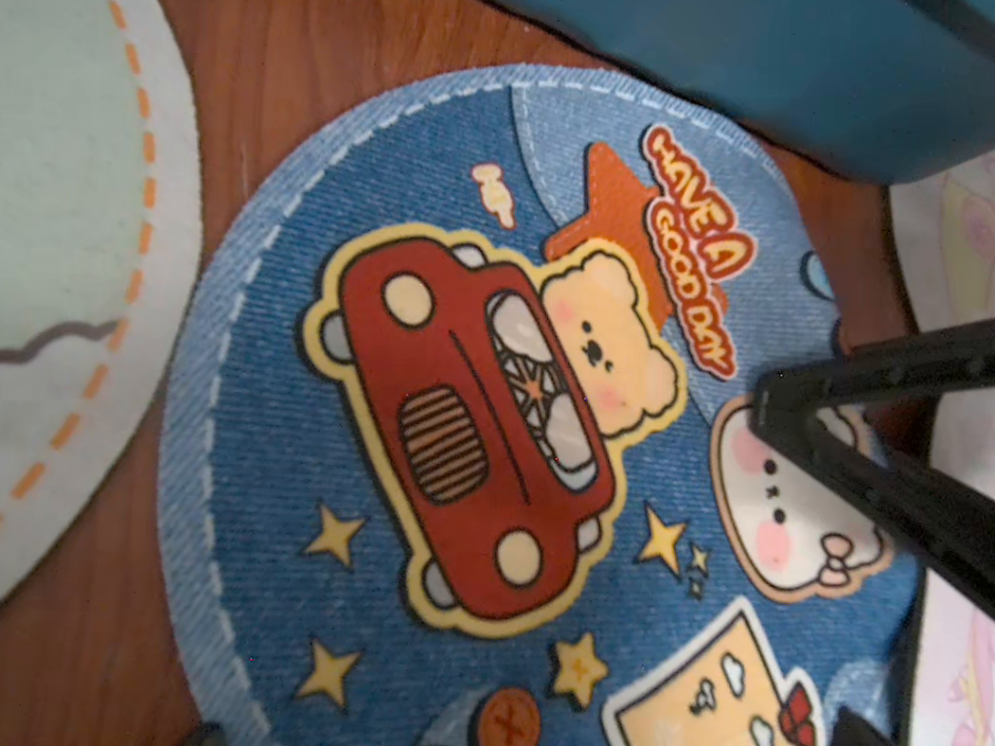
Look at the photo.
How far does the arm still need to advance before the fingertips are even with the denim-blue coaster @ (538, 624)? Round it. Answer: It's 3 cm.
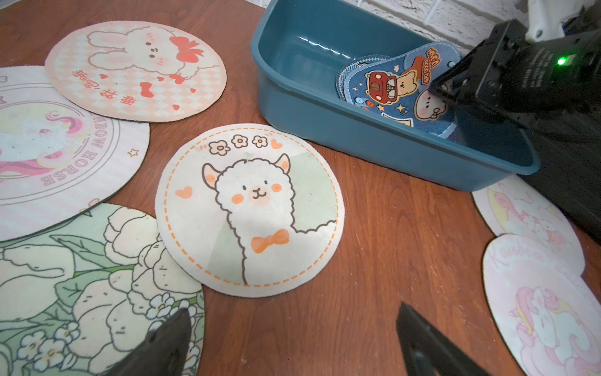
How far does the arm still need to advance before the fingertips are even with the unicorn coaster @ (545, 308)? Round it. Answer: It's 9 cm.
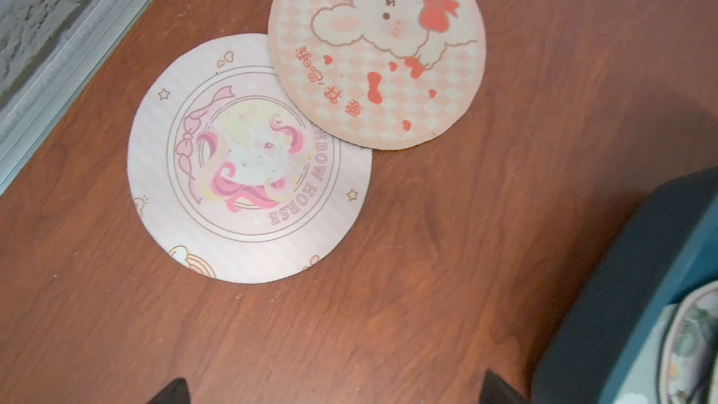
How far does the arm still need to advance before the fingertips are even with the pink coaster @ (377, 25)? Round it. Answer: It's 22 cm.
